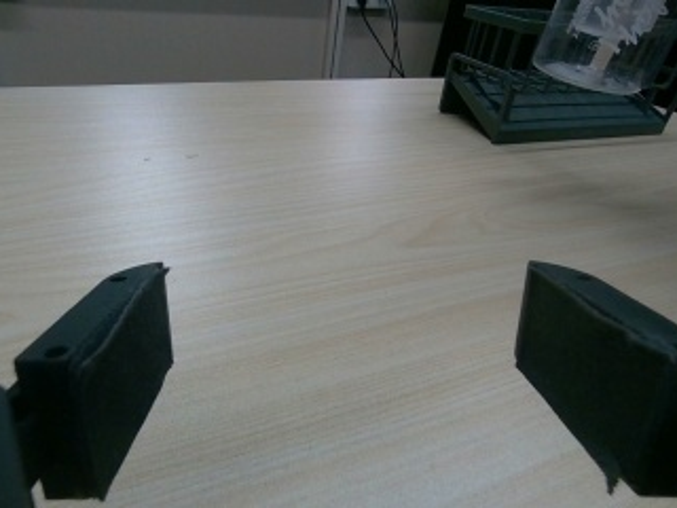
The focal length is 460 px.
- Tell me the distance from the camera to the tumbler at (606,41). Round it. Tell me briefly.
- Roughly 30 centimeters.
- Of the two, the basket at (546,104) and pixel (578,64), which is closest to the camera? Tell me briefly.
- pixel (578,64)
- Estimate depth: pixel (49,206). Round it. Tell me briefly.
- 26 centimeters, roughly.
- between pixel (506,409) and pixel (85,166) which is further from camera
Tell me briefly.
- Pixel (85,166).
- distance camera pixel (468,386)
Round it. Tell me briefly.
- 19 centimeters or so.
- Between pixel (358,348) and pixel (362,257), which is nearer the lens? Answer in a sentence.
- That would be pixel (358,348).
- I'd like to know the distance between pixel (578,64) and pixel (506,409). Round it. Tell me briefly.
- About 25 centimeters.
